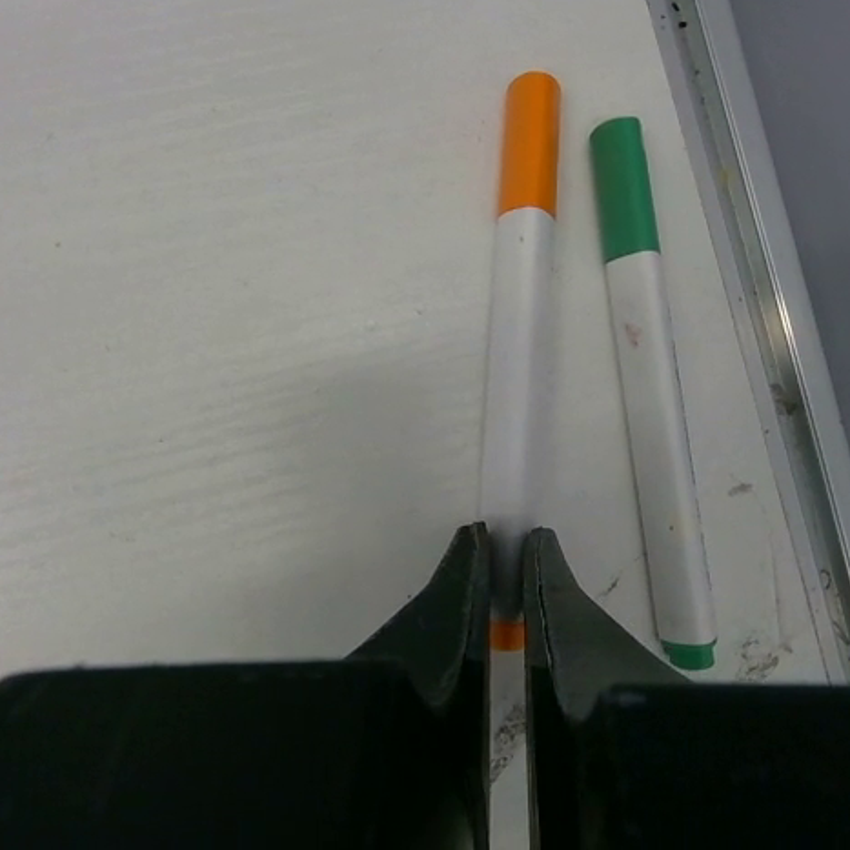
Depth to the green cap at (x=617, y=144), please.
Roughly 0.157 meters.
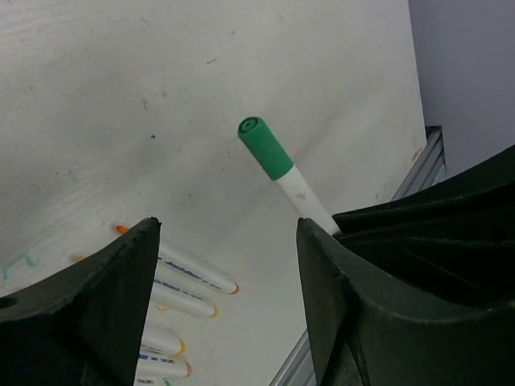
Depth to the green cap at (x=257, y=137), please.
Roughly 0.156 meters.
